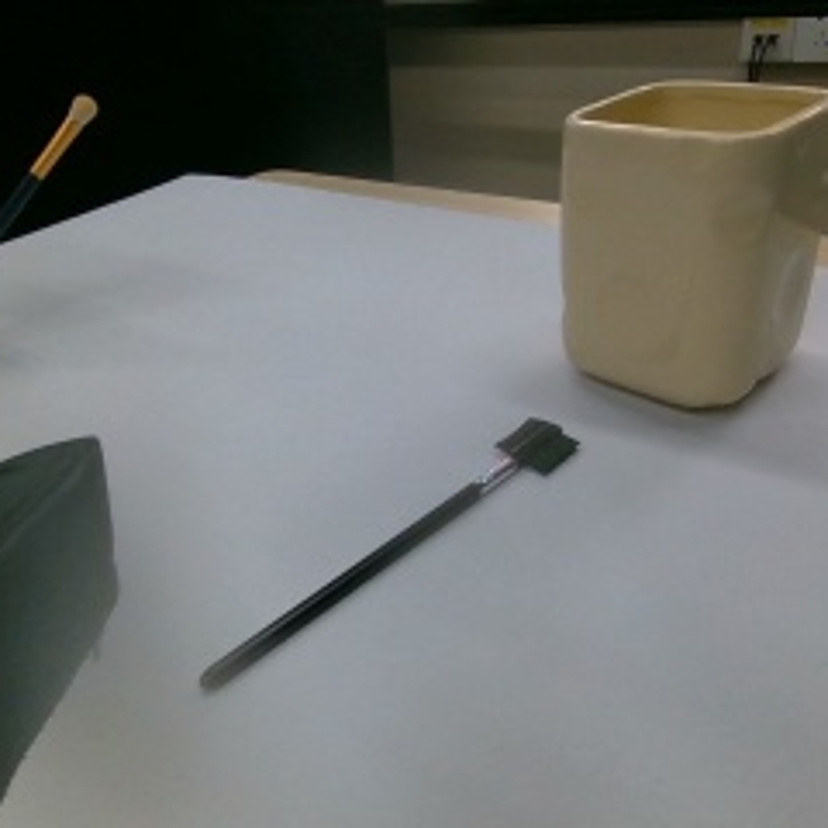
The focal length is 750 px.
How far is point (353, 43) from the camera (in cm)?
137.2
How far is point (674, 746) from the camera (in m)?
0.184
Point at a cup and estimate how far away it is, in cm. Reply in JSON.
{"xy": [698, 156], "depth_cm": 24.6}
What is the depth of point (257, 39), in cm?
123.8
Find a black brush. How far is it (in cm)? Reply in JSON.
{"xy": [536, 446], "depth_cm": 29.1}
